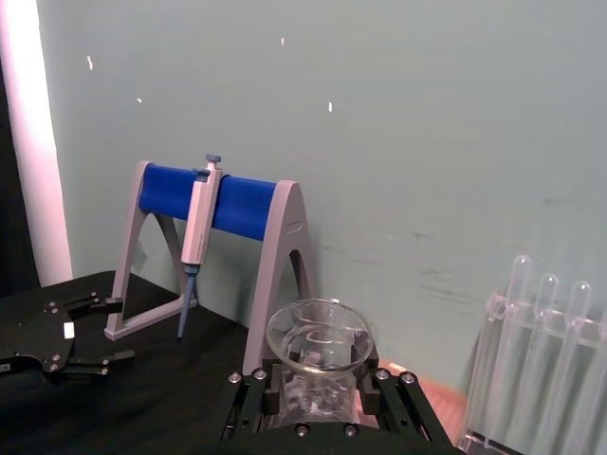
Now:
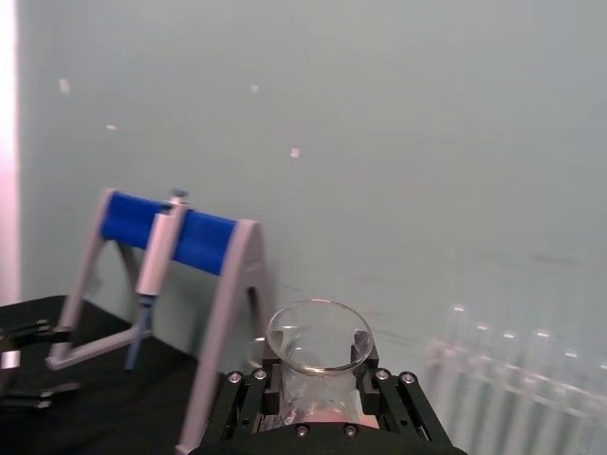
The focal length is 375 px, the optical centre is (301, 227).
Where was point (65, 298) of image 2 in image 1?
[113, 272]
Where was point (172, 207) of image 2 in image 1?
[208, 173]
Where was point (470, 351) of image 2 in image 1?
[536, 305]
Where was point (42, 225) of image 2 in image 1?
[85, 204]
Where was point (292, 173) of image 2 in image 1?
[329, 128]
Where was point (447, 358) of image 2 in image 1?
[508, 314]
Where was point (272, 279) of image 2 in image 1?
[315, 241]
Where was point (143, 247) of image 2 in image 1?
[183, 217]
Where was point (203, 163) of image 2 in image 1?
[234, 127]
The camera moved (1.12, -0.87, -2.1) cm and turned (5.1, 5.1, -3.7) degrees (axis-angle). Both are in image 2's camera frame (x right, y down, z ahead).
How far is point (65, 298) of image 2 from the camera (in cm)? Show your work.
Same point in image 1: (113, 272)
Lens distortion: small
With the camera's turn undone = (113, 272) rotated by (-5.1, -5.1, 3.7) degrees = (62, 295)
Parallax in x = 62 - 65 = -3 px, too small to triangulate
Estimated depth ≈ 81.1 cm
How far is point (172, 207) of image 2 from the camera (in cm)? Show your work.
Same point in image 1: (208, 173)
Lens distortion: small
With the camera's turn undone = (208, 173) rotated by (-5.1, -5.1, 3.7) degrees = (175, 199)
Parallax in y = 199 - 207 = -8 px, too small to triangulate
Estimated depth ≈ 46.8 cm
